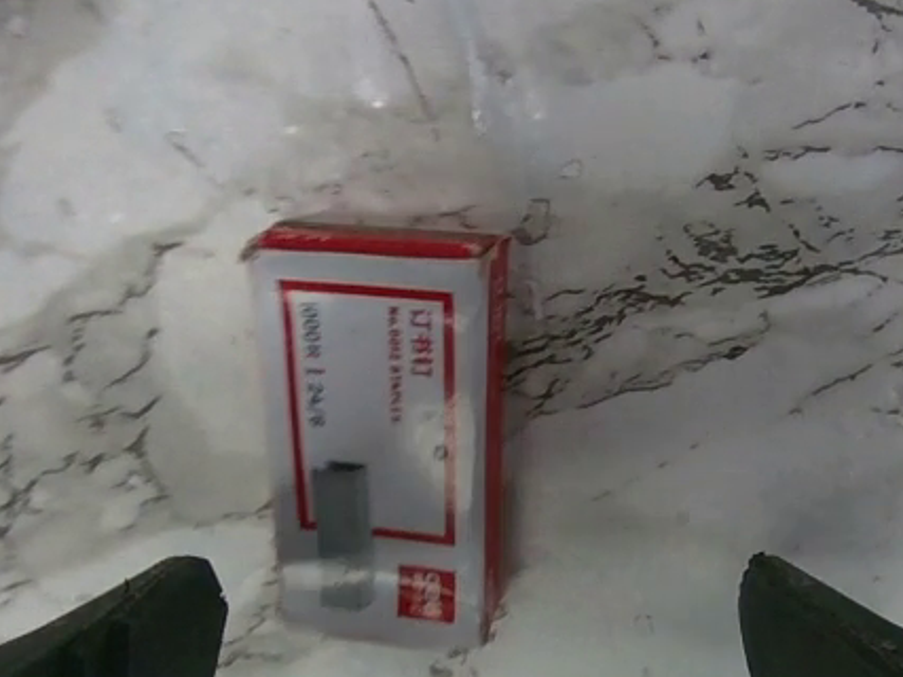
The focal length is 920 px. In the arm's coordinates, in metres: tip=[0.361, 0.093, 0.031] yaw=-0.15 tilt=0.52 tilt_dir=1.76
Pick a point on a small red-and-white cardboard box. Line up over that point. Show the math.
Small red-and-white cardboard box: at (381, 301)
Where the gripper would land: (482, 563)
Offset right in the picture ≈ -0.014 m
Offset up in the picture ≈ 0.044 m
Picture right, in the arm's axes = (cos(yaw), sin(yaw)) = (cos(-0.15), sin(-0.15)) = (0.989, -0.149)
Picture up, in the arm's axes = (-sin(yaw), cos(yaw)) = (0.149, 0.989)
Move = offset right × picture right + offset up × picture up = -0.014 × (0.989, -0.149) + 0.044 × (0.149, 0.989) = (-0.007, 0.046) m
Target = tip + move = (0.361, 0.093) + (-0.007, 0.046) = (0.354, 0.139) m
Length of the move = √((-0.007)² + 0.046²) = 0.047 m
Lined up to begin with (within 0.02 m)? 0.047 ≥ 0.02, so no
